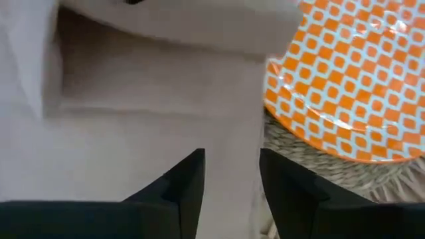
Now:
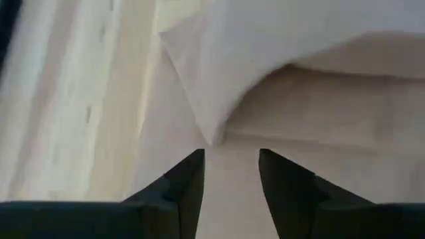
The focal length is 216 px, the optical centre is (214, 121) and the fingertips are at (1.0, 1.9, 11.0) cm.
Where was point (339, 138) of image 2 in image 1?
[169, 107]
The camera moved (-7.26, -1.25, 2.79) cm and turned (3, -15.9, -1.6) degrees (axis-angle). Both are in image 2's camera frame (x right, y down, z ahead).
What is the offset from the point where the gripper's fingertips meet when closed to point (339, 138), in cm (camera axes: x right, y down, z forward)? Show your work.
In image 1: (169, 107)
Lens distortion: small
With the camera's turn undone = (169, 107) rotated by (-3, 15.9, 1.6) degrees = (230, 118)
Disparity in x = 230 - 339 = -109 px
Pixels from centre = 230 - 214 = 16 px
Depth = (focal length · move right - pixels from centre · move ahead) / disparity = (216 · (-7.26) - 16 · 2.79) / (-109) = (-1568.16 - 44.64) / (-109) = -1612.8 / (-109) = 14.8 cm
Right of the camera = (x - centre x) · depth / focal length = (339 - 214) · 14.8 / 216 = 8.6 cm
Down from the camera = (y - centre y) · depth / focal length = (138 - 121) · 14.8 / 216 = 1.2 cm
Offset = (right, down, depth) - fingertips = (8.6, 1.2, 14.8) - (1.0, 1.9, 11.0) = (7.6, -0.7, 3.8) cm
Between the fingers? no
